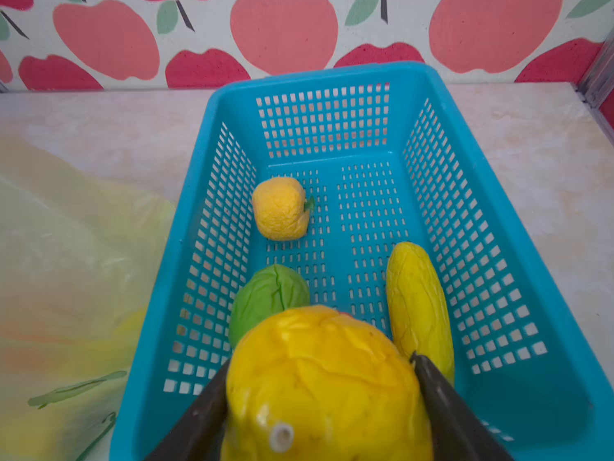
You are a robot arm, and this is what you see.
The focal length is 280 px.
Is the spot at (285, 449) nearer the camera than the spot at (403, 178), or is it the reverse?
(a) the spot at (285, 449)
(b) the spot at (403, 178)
(a)
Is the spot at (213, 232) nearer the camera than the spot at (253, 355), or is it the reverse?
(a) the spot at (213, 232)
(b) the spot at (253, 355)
(b)
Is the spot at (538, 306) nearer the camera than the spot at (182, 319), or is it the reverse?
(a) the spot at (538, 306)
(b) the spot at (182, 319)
(a)
